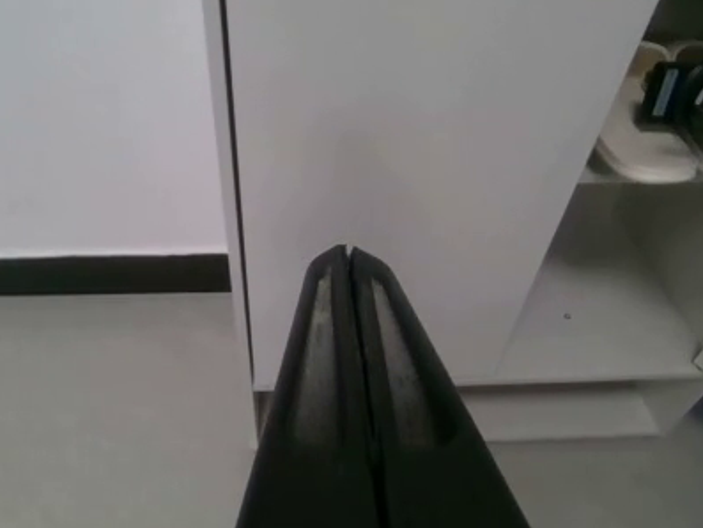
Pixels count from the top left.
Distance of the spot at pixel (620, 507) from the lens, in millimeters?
Looks like 583 mm.

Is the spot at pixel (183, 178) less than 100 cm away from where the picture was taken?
yes

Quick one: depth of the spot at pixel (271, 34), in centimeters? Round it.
Around 27 cm.

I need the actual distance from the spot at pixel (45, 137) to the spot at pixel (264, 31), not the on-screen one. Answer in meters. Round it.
Just about 0.38 m.

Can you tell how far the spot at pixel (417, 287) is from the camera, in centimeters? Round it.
41 cm.

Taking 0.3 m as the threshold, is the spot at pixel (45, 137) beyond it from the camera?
yes

